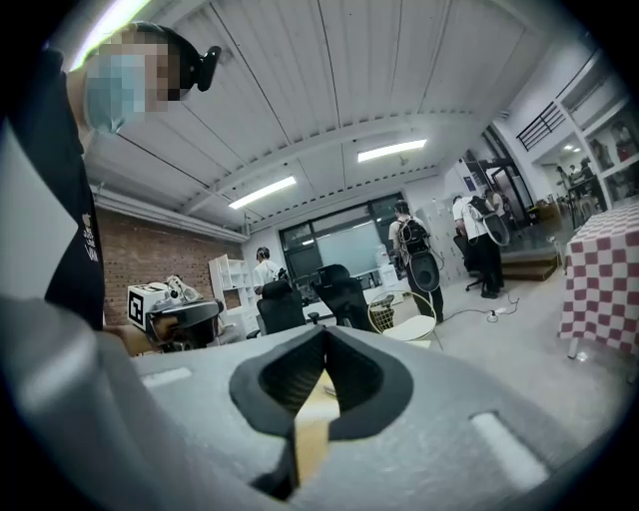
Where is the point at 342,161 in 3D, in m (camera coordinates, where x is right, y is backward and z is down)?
(0.373, -2.594, -1.695)

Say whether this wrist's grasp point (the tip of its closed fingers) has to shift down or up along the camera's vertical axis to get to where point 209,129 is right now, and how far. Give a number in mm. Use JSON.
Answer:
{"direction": "up", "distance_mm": 1488}

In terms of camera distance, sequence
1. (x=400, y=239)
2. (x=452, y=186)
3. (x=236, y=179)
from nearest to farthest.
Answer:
(x=400, y=239) → (x=236, y=179) → (x=452, y=186)

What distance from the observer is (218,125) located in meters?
1.239

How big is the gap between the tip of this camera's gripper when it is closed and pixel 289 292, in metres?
1.739

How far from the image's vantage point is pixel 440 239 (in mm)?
2803

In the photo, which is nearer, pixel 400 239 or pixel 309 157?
pixel 400 239

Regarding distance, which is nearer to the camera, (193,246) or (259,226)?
(193,246)

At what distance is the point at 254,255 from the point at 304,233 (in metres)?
1.555

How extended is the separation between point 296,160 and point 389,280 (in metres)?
2.942

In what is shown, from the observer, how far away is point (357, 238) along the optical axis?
3923mm

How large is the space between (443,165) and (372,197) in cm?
218.5

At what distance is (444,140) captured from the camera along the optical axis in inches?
89.91

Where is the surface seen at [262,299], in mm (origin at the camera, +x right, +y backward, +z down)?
(-713, -1651, 572)

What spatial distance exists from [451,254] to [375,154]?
2622mm

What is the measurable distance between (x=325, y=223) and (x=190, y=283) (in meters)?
3.460

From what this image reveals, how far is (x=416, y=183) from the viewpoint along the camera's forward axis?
348.9 cm

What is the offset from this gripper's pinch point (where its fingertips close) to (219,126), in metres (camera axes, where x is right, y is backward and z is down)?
(-1.214, -1.152, -1.521)

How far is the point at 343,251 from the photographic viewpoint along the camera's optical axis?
12.949 ft

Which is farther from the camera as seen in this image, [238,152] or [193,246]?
[193,246]

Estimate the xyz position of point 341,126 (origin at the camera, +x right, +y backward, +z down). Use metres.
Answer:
(0.269, -1.799, -1.791)

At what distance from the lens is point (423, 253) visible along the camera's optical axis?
4.987ft

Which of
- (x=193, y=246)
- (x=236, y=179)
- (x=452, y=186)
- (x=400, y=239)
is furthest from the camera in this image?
(x=452, y=186)

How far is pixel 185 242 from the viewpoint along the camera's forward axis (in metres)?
2.402

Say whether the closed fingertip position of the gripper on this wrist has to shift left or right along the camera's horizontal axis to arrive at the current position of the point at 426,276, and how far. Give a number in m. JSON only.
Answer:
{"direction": "right", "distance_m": 1.172}

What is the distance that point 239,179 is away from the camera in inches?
79.11

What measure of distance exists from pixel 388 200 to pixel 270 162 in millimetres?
3239
